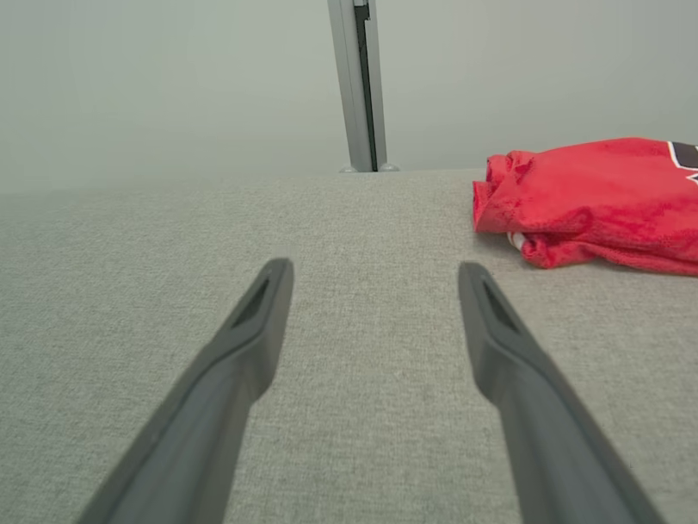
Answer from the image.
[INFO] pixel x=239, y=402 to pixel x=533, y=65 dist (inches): 25.3
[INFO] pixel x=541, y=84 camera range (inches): 22.8
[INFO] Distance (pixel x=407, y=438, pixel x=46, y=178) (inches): 37.2
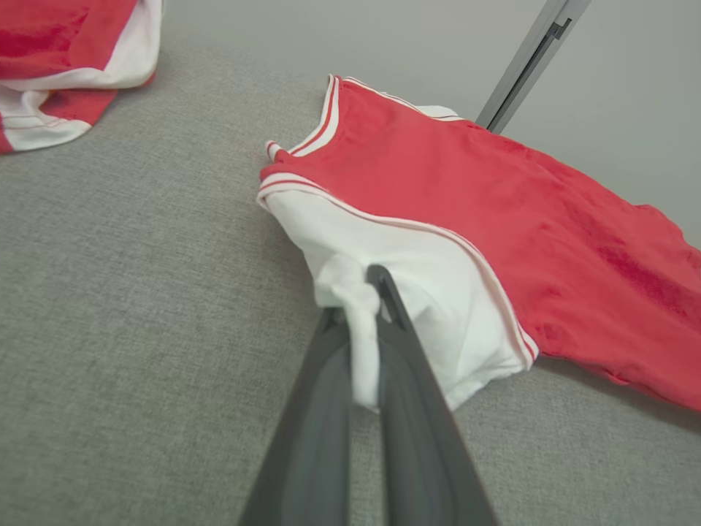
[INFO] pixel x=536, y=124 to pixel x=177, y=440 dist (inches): 31.0
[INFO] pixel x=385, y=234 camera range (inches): 5.7
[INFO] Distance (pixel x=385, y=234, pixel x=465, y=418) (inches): 3.9
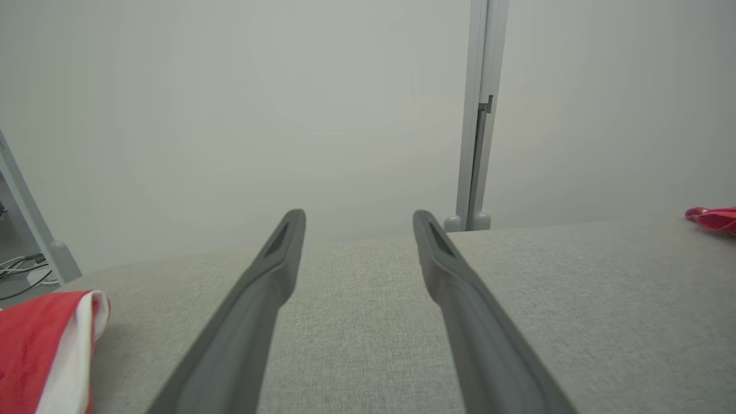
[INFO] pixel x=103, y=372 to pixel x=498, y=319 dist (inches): 10.9
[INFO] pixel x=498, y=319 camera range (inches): 2.5
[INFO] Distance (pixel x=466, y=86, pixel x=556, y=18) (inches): 7.8
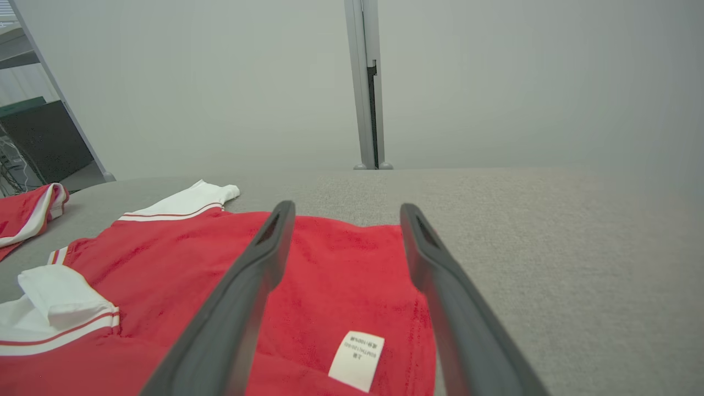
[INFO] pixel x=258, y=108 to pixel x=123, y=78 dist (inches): 16.6
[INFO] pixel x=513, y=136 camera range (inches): 24.4
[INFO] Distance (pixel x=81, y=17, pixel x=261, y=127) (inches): 22.3
